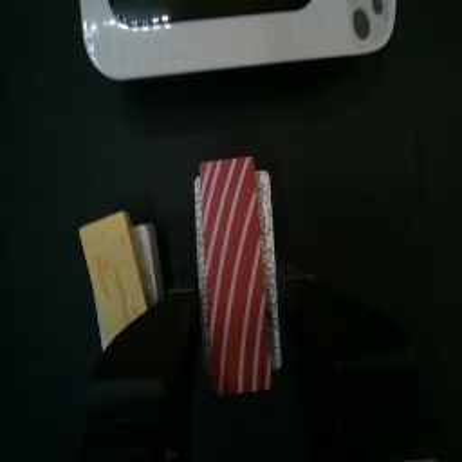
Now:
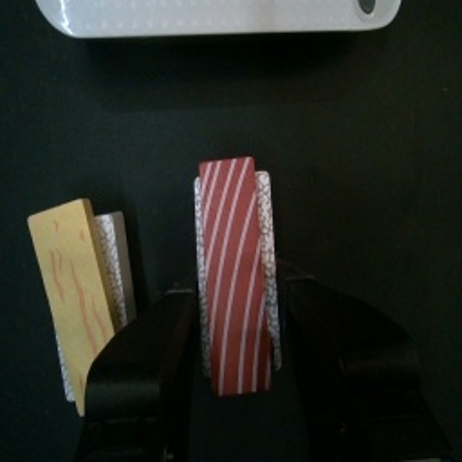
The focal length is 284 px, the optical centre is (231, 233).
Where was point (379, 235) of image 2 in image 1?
[386, 235]
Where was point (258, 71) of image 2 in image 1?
[270, 95]
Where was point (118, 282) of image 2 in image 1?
[152, 284]
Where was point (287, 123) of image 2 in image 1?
[297, 139]
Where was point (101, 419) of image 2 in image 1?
on the gripper
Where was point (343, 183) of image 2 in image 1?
[350, 189]
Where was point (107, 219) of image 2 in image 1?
[143, 229]
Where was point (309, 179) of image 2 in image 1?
[318, 187]
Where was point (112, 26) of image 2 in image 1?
[147, 68]
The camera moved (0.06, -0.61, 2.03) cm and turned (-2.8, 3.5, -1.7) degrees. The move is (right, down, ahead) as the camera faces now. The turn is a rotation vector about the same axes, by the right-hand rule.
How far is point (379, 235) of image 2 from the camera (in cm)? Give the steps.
Same point in image 1: (386, 235)
Lens distortion: small
Without the rotation = (386, 235) rotated by (2.8, -3.5, 1.7) degrees = (364, 225)
Shift in x = 364 − 379 = -15 px
Pixels from centre = 364 − 231 = 133 px
Depth = (focal length × move right − pixels from centre × move ahead) ÷ shift = (284 × 0.06 − 133 × 2.03) ÷ (-15) = (17.04 − 269.99) ÷ (-15) = -252.95 ÷ (-15) = 16.9 cm
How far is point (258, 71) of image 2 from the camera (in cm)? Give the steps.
Same point in image 1: (270, 95)
Lens distortion: small, but non-square pixels can throw off triangulation
Depth by eye ≈ 15.3 cm
